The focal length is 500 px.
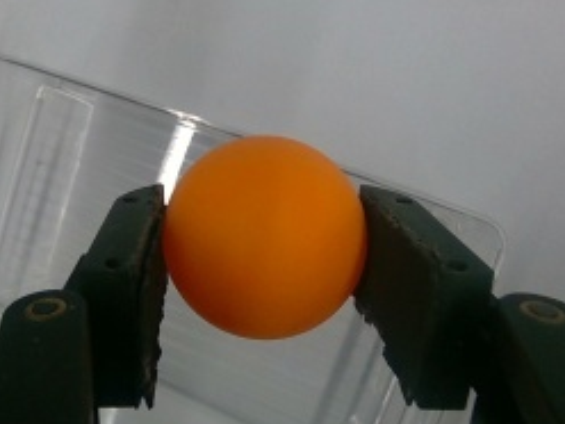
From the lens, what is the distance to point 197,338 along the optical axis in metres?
0.290

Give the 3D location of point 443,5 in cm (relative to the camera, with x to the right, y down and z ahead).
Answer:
(8.1, -10.5, 25.9)

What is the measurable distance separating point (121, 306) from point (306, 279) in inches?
1.12

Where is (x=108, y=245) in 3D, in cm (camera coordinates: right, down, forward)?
(-2.8, 0.5, 7.5)

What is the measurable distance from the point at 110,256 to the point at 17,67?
0.938 ft

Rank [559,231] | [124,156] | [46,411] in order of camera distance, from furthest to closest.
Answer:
[124,156], [559,231], [46,411]

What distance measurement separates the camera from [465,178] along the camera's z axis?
264 millimetres

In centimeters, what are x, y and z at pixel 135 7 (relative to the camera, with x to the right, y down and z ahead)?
(-8.8, -12.2, 28.2)

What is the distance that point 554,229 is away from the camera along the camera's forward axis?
261 millimetres

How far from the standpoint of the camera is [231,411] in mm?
290

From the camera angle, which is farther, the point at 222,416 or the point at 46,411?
the point at 222,416

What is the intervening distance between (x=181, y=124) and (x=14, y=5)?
140 millimetres

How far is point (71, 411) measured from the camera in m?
0.049

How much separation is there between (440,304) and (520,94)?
220mm

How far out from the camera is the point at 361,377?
0.911 feet

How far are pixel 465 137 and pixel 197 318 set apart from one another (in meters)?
0.176

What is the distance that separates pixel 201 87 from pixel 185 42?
0.094 feet

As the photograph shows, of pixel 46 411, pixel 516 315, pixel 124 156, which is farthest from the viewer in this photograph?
pixel 124 156

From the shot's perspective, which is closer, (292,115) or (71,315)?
(71,315)

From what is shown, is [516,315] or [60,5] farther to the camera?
[60,5]

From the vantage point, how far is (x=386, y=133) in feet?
0.879

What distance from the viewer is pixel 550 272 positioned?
0.860 ft

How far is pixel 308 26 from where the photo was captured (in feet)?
0.883
